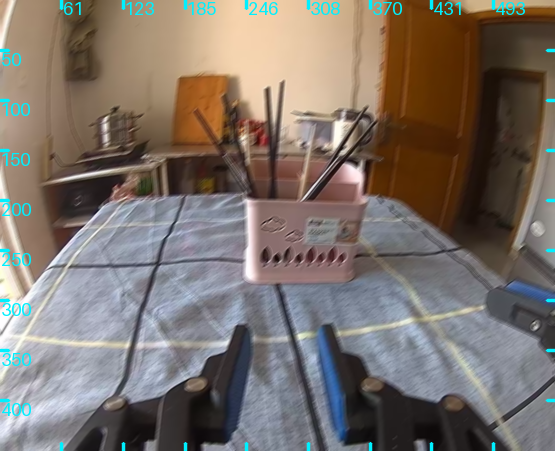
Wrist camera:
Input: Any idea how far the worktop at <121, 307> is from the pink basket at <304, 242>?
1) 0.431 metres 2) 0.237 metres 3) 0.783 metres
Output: 2)
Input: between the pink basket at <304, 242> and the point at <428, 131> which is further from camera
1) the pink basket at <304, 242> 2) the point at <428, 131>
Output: 2)
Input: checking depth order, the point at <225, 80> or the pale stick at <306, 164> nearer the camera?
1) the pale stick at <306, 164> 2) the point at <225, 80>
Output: 1)
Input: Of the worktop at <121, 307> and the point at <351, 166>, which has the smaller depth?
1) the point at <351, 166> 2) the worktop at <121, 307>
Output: 2)
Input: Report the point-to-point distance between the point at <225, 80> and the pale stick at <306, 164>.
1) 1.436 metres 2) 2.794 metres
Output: 1)
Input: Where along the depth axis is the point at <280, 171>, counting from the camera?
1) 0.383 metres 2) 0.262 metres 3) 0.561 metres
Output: 1)
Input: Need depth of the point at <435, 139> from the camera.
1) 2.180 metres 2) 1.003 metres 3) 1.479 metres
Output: 3)
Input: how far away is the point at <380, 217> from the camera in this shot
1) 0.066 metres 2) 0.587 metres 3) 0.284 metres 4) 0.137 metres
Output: 2)
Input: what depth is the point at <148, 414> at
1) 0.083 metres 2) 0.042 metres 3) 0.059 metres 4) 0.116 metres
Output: 3)
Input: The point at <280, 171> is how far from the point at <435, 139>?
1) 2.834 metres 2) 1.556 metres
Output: 2)
